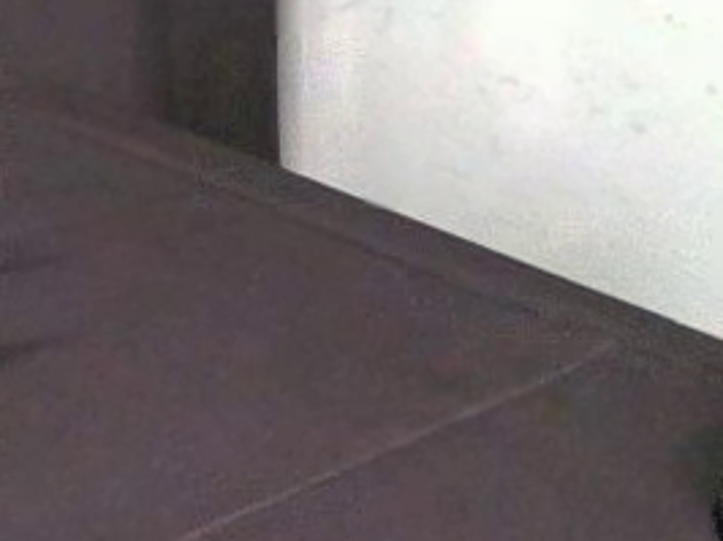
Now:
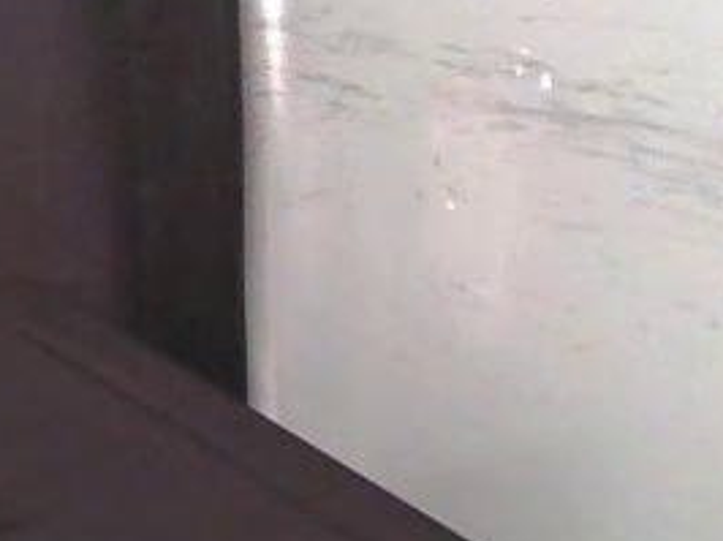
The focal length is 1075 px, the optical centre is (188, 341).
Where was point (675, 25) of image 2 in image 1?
out of view
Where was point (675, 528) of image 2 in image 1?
out of view
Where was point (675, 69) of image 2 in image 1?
out of view
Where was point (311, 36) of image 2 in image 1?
out of view
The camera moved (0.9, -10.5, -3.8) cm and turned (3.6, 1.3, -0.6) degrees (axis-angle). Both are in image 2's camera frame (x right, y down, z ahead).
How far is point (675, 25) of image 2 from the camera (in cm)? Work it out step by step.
Same point in image 1: out of view, so can't triangulate
Depth ≈ 68.1 cm
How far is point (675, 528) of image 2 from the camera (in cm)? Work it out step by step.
Same point in image 1: out of view, so can't triangulate
Depth ≈ 76.5 cm
